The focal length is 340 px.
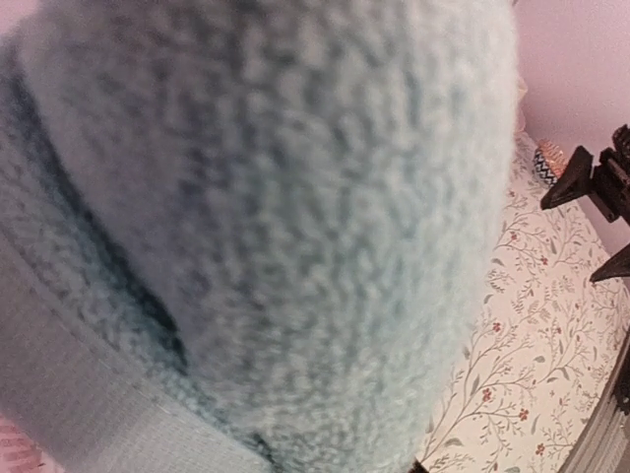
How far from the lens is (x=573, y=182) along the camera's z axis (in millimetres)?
272

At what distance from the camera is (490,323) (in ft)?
1.211

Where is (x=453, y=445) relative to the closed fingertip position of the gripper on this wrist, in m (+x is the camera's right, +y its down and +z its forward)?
(0.150, 0.176, 0.192)

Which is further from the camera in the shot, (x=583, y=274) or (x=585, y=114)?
(x=585, y=114)

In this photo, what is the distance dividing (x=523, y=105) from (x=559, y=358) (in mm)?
582

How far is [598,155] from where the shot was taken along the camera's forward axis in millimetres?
534

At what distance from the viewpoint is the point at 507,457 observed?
289 millimetres

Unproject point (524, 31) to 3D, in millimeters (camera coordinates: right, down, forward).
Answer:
(492, -464, 576)

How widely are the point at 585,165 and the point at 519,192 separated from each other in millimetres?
265

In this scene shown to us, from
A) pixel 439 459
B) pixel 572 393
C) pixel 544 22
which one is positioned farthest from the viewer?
pixel 544 22

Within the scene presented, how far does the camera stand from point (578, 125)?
0.555m

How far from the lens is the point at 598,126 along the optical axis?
514 mm

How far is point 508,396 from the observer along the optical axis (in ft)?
1.074

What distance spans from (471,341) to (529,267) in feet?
0.592

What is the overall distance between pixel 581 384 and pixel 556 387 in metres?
0.072

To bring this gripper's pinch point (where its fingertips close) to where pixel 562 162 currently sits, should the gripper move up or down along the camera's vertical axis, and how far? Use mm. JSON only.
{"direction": "up", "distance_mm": 191}

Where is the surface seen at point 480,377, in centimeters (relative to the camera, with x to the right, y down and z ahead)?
(19.6, 17.0, 33.1)

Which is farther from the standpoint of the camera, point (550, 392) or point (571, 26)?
point (571, 26)

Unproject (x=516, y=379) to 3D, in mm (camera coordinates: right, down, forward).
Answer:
(256, 186, 341)

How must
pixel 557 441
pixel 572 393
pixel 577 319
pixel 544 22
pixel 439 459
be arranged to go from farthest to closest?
pixel 544 22
pixel 577 319
pixel 572 393
pixel 557 441
pixel 439 459

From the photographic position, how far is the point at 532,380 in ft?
1.131

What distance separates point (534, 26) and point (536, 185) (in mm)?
386

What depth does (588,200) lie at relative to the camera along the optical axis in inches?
22.05

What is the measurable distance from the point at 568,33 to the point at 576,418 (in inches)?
28.96

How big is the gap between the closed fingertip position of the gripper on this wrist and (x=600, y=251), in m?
0.746

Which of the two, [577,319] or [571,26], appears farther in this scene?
[571,26]
